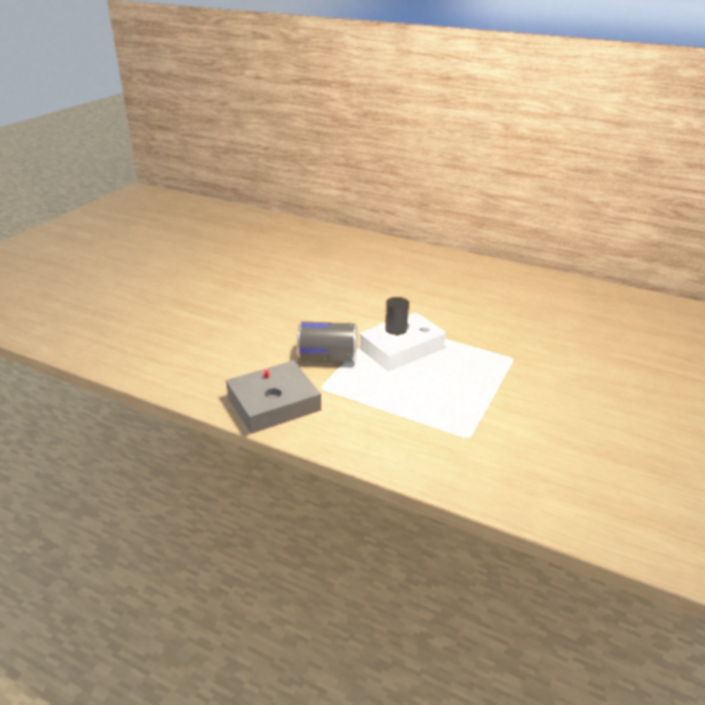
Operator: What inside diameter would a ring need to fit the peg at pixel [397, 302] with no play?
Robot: 4.5 cm.
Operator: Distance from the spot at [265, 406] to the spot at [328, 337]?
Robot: 19.6 cm.
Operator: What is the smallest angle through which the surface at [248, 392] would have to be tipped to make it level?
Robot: 0°.
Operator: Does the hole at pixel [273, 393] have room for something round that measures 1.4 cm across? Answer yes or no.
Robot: Yes.
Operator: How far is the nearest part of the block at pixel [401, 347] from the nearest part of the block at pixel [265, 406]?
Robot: 15.0 cm.
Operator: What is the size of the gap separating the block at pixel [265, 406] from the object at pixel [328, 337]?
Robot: 2.7 cm.
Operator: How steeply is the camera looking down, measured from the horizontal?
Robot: 34°.
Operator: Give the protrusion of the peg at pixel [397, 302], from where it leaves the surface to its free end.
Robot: 6.1 cm.
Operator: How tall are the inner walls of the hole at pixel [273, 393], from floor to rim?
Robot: 1.4 cm.
